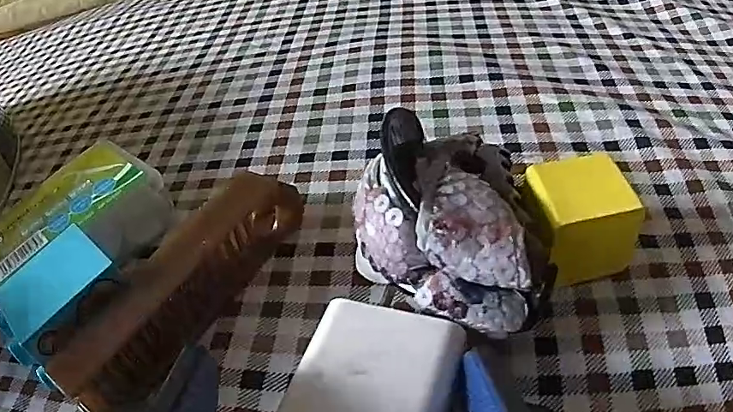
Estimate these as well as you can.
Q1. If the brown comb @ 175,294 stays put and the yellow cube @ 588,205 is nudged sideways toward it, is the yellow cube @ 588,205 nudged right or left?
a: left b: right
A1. a

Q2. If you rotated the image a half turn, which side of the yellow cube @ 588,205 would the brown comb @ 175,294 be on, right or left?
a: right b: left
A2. a

